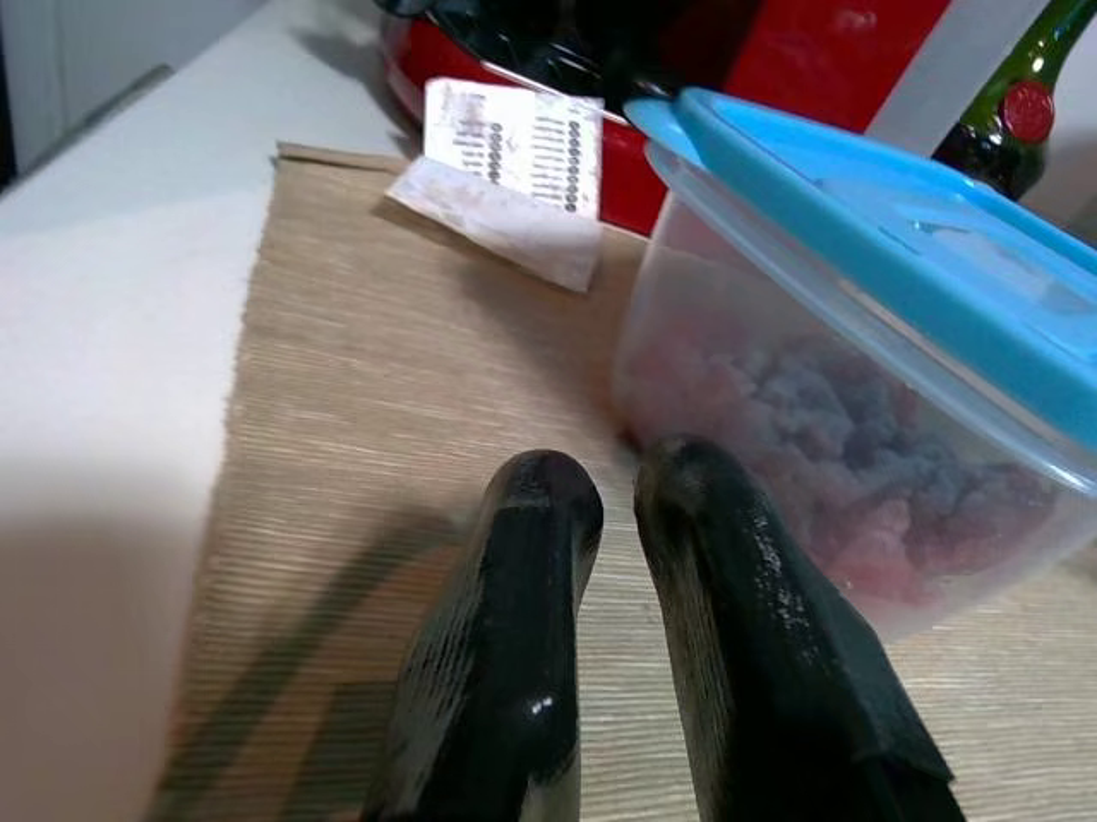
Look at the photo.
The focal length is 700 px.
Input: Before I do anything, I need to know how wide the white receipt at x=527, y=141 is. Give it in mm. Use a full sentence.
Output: To grasp the white receipt at x=527, y=141, the gripper must open about 38mm.
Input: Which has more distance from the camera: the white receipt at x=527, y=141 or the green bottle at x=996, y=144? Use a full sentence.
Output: Between the green bottle at x=996, y=144 and the white receipt at x=527, y=141, the greater distance from the camera belongs to the green bottle.
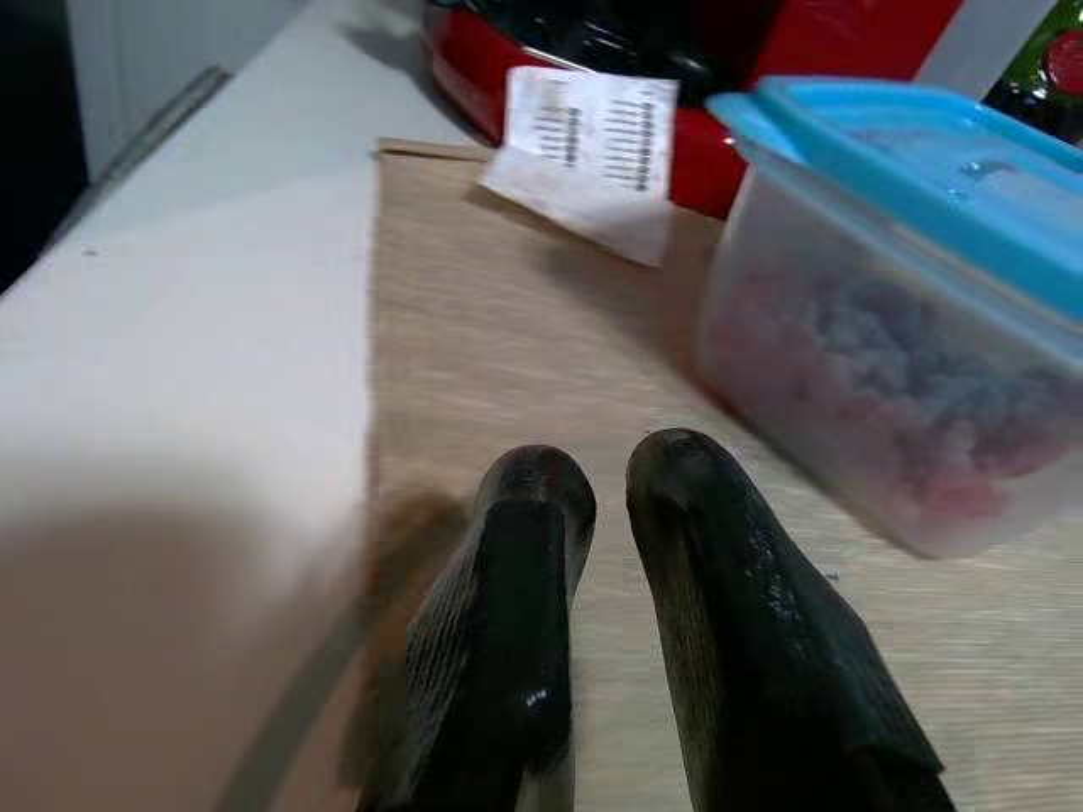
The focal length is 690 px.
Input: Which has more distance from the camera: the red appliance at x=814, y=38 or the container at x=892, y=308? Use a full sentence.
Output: Between the container at x=892, y=308 and the red appliance at x=814, y=38, the greater distance from the camera belongs to the red appliance.
